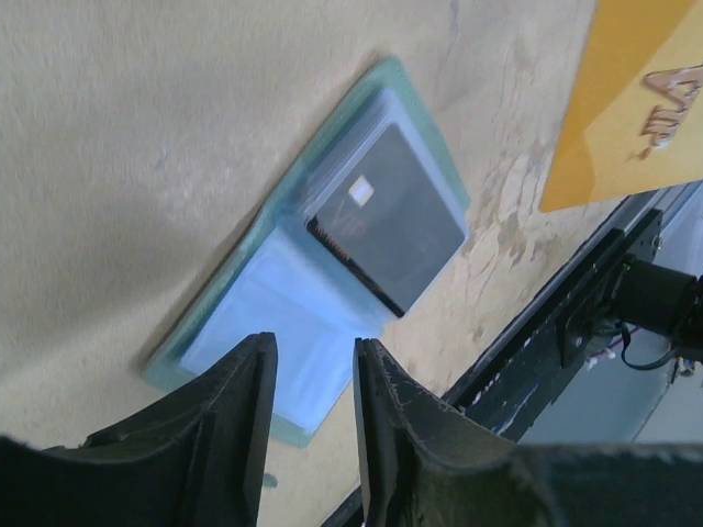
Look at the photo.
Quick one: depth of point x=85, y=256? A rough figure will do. 0.14 metres
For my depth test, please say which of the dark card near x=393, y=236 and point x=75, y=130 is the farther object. the dark card near x=393, y=236
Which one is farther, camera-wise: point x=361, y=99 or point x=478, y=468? point x=361, y=99
